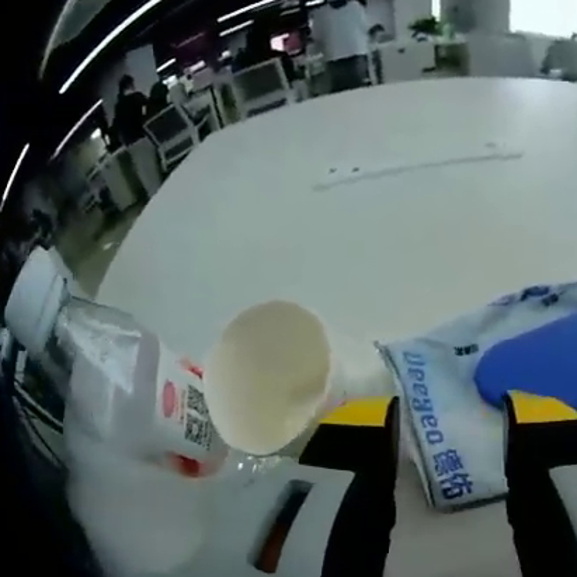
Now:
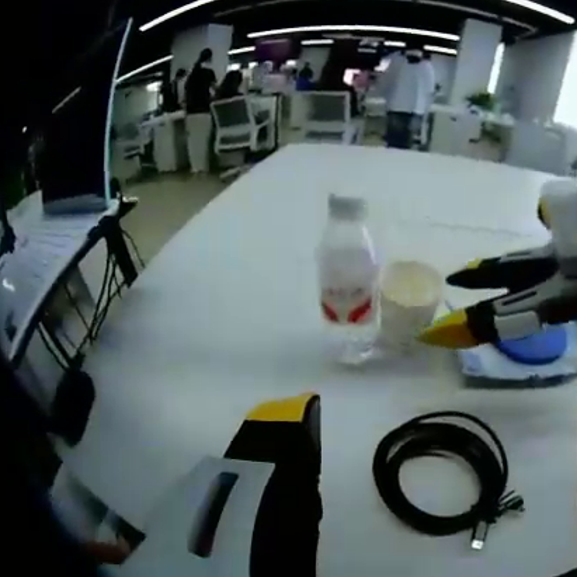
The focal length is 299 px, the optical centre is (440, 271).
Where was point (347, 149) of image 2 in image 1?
[276, 113]
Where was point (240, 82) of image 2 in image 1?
[167, 92]
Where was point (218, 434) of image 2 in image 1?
out of view
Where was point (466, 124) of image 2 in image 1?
[416, 52]
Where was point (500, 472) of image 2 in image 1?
out of view
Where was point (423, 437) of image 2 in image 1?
out of view
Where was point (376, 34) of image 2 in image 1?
out of view
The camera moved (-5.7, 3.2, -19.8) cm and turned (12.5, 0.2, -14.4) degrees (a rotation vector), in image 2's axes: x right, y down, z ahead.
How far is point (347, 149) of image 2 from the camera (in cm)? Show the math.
In image 1: (276, 113)
Lens distortion: too large to triangulate
Depth by eye ≈ 96.2 cm
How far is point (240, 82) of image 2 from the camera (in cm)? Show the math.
In image 1: (167, 92)
Lens distortion: too large to triangulate
Depth by eye ≈ 181.3 cm
